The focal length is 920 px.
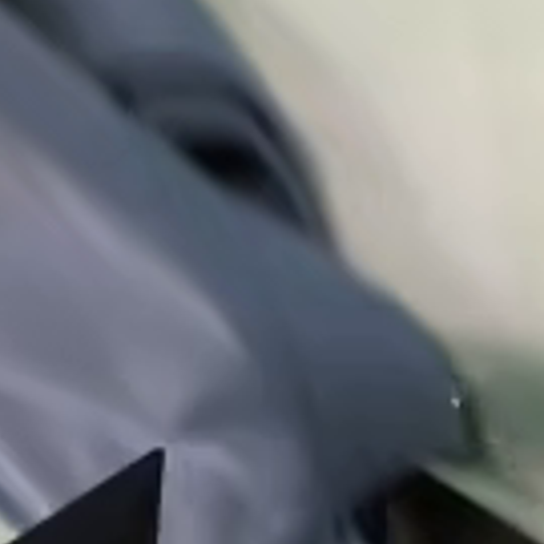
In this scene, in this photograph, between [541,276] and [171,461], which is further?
[171,461]

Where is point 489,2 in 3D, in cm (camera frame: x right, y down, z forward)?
(2.8, -3.5, 12.2)

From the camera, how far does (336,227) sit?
0.159 metres

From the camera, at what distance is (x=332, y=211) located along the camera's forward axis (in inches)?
6.19

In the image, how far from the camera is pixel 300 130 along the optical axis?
0.502 feet

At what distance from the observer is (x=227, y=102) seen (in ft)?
0.520

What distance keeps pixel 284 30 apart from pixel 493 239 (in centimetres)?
4.6

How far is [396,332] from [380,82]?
44 mm

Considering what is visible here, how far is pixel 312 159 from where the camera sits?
0.506 feet

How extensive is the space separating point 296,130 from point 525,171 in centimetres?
4.0

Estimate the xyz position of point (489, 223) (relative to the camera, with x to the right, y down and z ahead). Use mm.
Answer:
(32, -7, 138)

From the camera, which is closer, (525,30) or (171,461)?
(525,30)

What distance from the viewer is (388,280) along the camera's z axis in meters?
0.156

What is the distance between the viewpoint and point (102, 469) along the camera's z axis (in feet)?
0.740

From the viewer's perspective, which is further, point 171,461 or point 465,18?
point 171,461

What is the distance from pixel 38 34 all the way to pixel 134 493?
0.088 meters

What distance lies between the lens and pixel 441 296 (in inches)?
5.92

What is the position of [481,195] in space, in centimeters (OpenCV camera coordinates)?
(3.1, -1.1, 13.7)

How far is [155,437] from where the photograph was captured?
0.203 meters
